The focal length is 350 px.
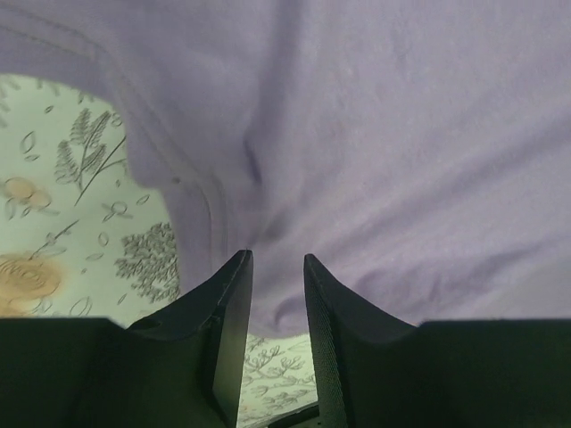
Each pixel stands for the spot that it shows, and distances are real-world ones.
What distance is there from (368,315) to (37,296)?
6.60 inches

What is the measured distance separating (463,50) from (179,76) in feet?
0.342

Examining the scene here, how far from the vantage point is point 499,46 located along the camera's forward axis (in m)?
0.130

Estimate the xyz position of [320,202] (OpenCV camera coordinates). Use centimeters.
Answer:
(2.0, -0.7, 16.3)

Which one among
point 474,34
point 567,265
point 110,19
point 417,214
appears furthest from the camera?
point 567,265

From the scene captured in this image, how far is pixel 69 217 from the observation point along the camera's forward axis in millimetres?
146

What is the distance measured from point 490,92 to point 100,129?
15.3 centimetres

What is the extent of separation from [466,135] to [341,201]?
0.202ft

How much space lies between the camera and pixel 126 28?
0.108 metres

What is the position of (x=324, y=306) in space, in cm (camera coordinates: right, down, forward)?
(1.2, 2.2, 8.8)

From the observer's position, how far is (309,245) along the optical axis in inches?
7.01

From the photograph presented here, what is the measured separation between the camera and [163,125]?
12.9 cm

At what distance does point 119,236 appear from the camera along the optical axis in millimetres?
157

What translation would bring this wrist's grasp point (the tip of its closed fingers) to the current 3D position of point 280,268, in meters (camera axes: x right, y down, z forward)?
(0.002, 0.009, 0.034)

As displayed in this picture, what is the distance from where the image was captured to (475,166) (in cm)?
16.5

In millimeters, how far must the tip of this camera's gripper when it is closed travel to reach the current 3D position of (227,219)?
30

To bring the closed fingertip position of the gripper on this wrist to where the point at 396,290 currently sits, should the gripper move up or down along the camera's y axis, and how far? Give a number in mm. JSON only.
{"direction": "down", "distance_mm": 26}

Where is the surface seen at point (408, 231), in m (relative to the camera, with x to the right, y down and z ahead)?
(0.069, 0.007, 0.185)

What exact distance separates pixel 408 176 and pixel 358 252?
0.050m

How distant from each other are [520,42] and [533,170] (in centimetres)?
7.0

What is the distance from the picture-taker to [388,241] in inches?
7.37

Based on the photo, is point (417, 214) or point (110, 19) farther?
point (417, 214)

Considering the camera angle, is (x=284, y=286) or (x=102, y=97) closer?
(x=102, y=97)

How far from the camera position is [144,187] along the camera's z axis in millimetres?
144

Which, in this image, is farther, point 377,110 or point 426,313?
point 426,313

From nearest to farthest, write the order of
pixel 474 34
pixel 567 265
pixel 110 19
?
pixel 110 19, pixel 474 34, pixel 567 265

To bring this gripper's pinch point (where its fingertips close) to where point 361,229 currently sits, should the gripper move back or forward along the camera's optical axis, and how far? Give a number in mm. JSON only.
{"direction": "forward", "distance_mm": 28}
